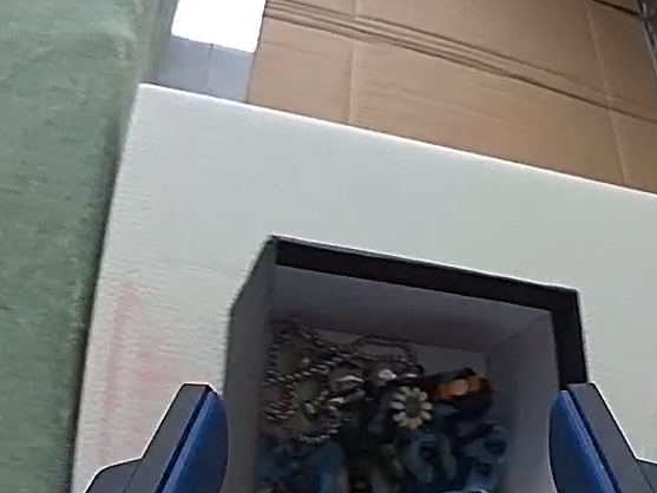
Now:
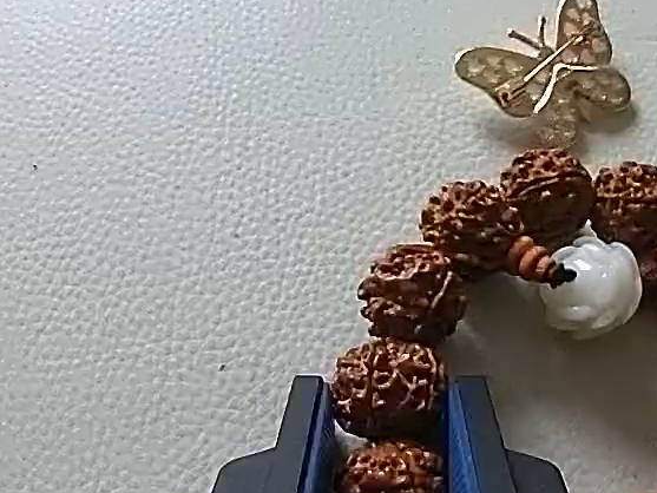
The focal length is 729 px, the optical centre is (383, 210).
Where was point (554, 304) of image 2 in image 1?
out of view
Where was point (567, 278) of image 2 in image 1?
out of view
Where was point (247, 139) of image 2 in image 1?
out of view
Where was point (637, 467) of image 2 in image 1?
out of view
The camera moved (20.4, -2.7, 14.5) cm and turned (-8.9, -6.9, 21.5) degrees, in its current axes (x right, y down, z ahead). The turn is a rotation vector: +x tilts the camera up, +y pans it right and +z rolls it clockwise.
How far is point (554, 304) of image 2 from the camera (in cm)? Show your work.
Match in image 1: out of view, so can't triangulate
Estimated depth ≈ 13.0 cm
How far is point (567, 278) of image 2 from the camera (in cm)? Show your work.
Match in image 1: out of view, so can't triangulate
Estimated depth ≈ 12.7 cm
